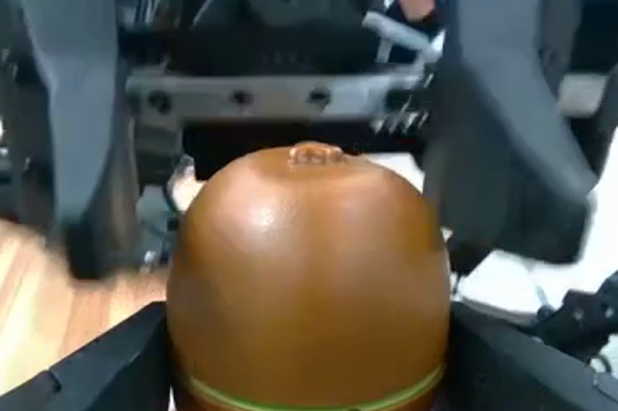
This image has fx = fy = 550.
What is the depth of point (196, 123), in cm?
15.3
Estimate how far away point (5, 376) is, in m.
0.445
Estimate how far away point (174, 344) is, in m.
0.093
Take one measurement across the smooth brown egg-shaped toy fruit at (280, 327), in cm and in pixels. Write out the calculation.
Actual span: about 4.7 cm
Edge pixels: (169, 327), (447, 327)
Span in the image = 447 - 169 = 278 px
